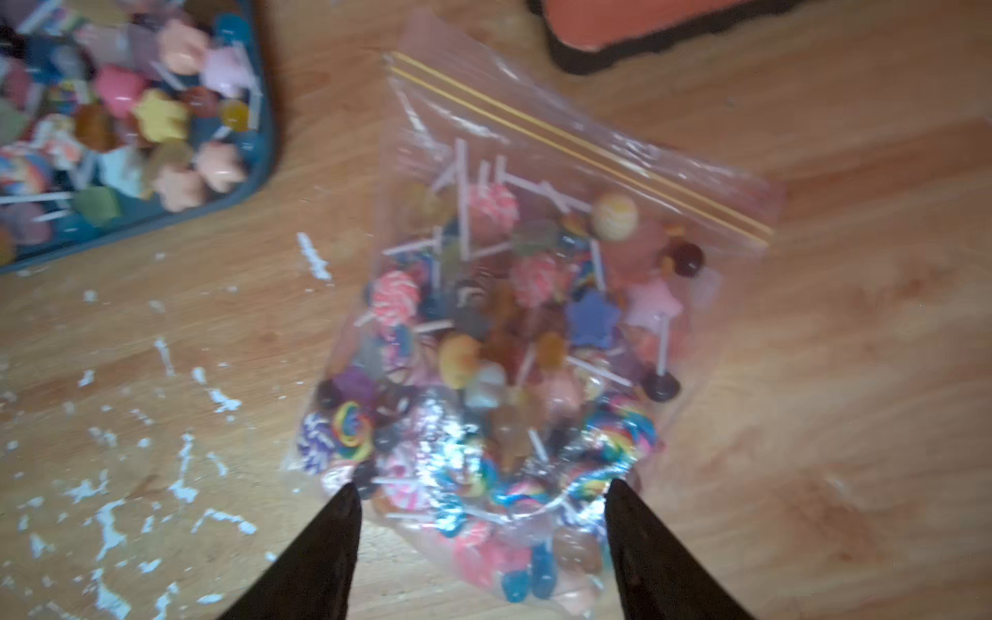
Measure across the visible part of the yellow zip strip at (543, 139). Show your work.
Actual size: about 20.4 cm
Opposite edges: (390, 68), (768, 244)
Size in pixels = sqrt((768 - 390)^2 + (244 - 68)^2) = 417 px
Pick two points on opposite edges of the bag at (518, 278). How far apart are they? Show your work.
Actual size: about 21.1 cm
Opposite edges: (396, 529), (596, 121)
Size in pixels = sqrt((596 - 396)^2 + (529 - 121)^2) = 454 px
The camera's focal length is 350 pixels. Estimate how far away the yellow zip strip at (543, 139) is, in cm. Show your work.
Distance from the camera = focal length * actual size / size in pixels = 350 * 20.4 / 417 = 17.1 cm
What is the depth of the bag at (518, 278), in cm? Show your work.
Distance from the camera = focal length * actual size / size in pixels = 350 * 21.1 / 454 = 16.3 cm
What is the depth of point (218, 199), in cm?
18.1
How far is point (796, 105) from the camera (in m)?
0.162
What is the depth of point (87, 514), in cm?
20.2
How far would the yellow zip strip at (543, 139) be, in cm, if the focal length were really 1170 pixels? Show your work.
Distance from the camera = focal length * actual size / size in pixels = 1170 * 20.4 / 417 = 57.2 cm
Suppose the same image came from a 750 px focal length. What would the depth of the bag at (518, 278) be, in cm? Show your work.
Distance from the camera = focal length * actual size / size in pixels = 750 * 21.1 / 454 = 34.9 cm
